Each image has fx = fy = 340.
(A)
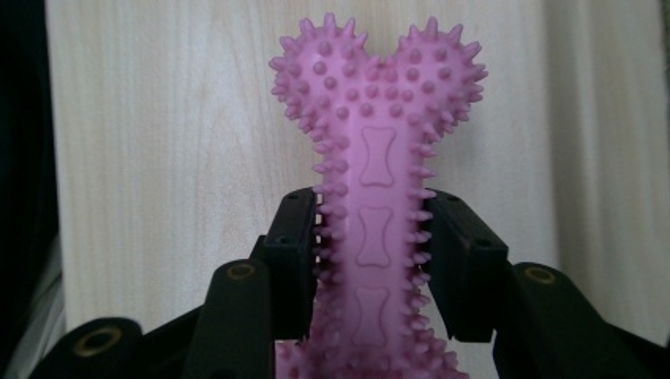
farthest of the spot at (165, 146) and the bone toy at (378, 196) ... The spot at (165, 146)
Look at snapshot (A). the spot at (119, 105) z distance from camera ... 13.7 centimetres
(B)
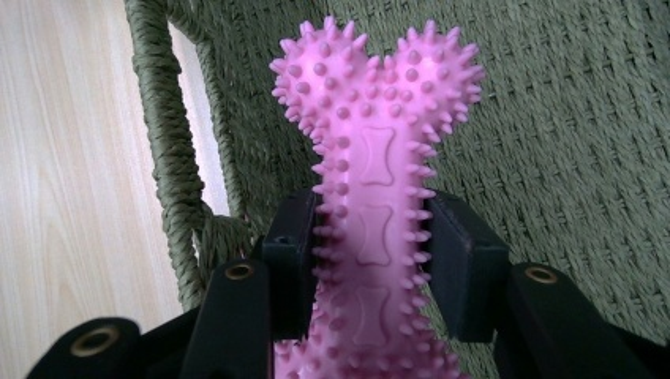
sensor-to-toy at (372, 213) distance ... 7.6 centimetres
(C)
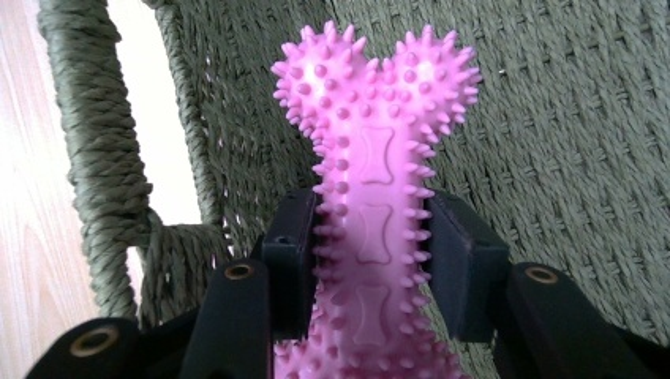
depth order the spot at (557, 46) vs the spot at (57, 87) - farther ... The spot at (557, 46)
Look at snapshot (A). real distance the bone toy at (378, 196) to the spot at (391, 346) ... 3.3 centimetres
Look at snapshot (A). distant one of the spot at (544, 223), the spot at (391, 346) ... The spot at (544, 223)
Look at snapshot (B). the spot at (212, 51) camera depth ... 16.0 centimetres
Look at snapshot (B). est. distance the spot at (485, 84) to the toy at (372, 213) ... 16.1 centimetres
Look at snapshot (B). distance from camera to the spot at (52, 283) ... 24.3 centimetres
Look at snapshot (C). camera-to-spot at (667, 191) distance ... 15.1 centimetres
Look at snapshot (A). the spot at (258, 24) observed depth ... 13.6 centimetres
